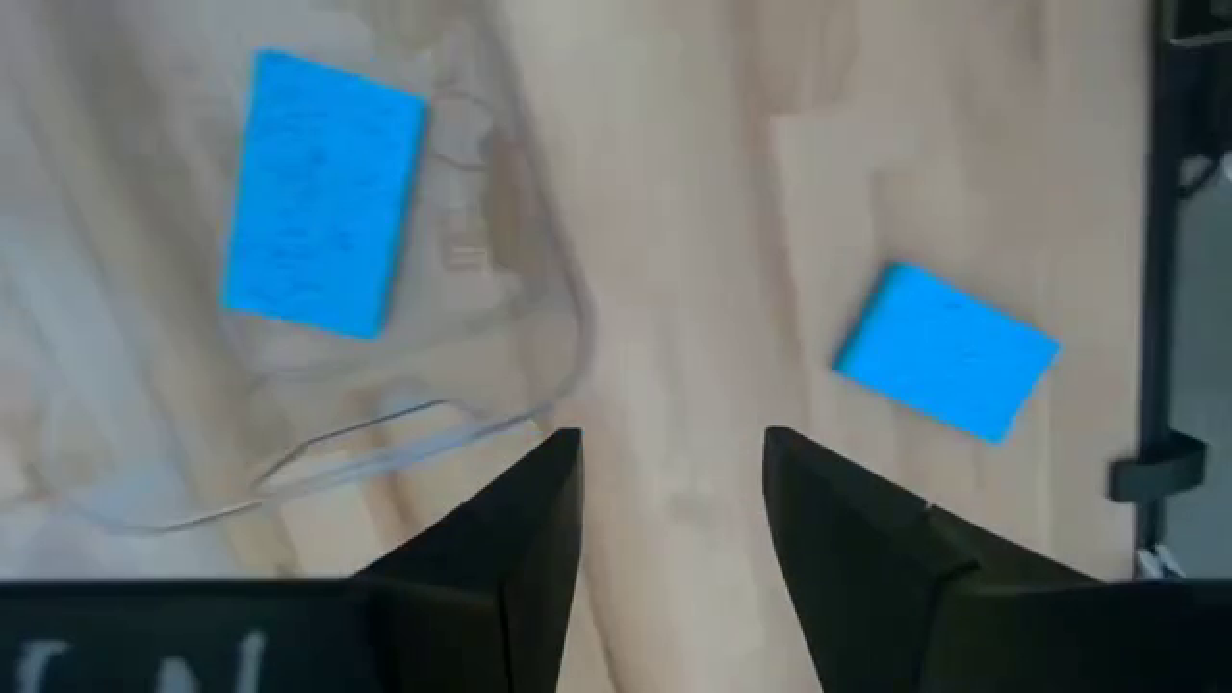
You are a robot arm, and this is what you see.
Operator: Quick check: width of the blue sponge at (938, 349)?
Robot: My estimate is 0.061 meters.
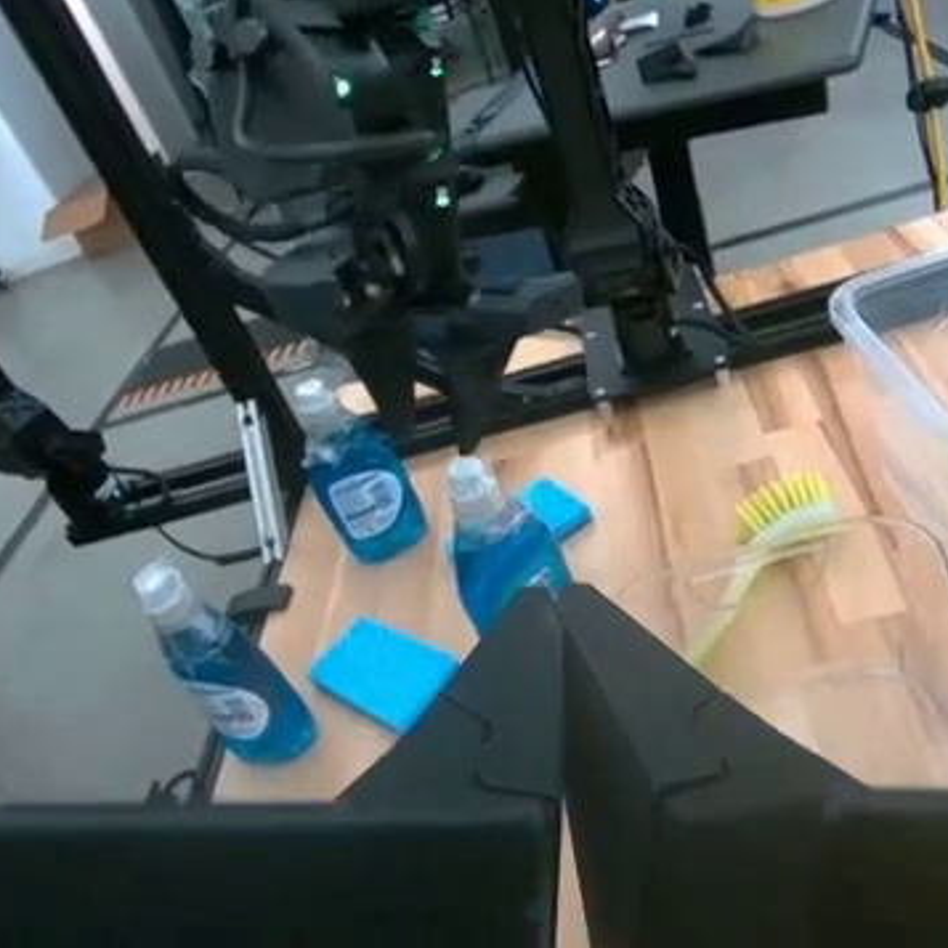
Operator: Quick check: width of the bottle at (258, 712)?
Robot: My estimate is 0.047 meters.
